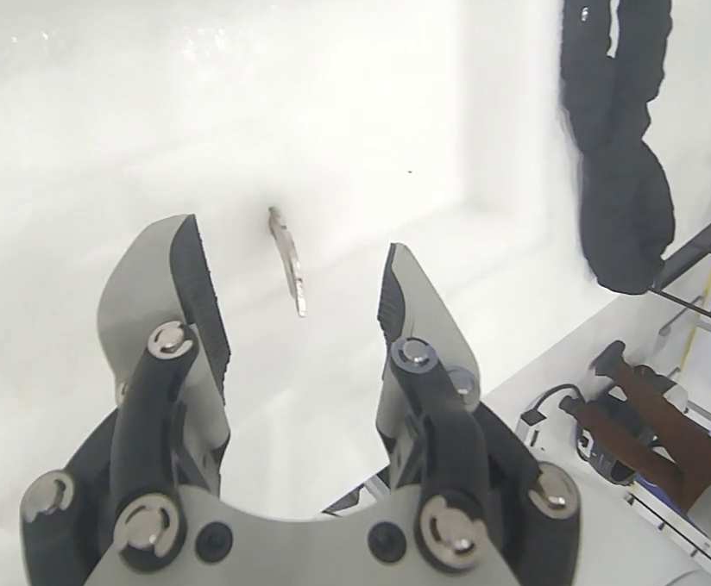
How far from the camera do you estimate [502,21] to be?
0.638ft

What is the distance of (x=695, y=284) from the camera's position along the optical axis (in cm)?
267.8

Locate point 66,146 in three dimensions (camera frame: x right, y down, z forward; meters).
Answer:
(-0.089, -0.045, 0.112)

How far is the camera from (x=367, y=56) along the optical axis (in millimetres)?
151

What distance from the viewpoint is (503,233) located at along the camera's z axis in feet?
0.896

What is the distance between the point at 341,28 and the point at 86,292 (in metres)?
0.131

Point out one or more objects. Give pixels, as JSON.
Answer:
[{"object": "small metal key", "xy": [287, 258]}]

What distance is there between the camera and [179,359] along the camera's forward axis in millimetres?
82

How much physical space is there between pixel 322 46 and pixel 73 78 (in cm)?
8.4

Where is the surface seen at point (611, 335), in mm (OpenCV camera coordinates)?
(1359, 221, 2373)

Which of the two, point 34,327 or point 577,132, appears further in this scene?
point 577,132

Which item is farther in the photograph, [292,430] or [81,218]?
[292,430]

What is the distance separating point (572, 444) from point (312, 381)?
305.9cm

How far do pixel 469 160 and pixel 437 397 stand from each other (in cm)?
16.2

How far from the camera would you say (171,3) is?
0.111 meters

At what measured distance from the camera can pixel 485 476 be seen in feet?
0.243

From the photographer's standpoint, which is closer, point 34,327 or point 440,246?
point 34,327

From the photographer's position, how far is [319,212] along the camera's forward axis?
16.9cm
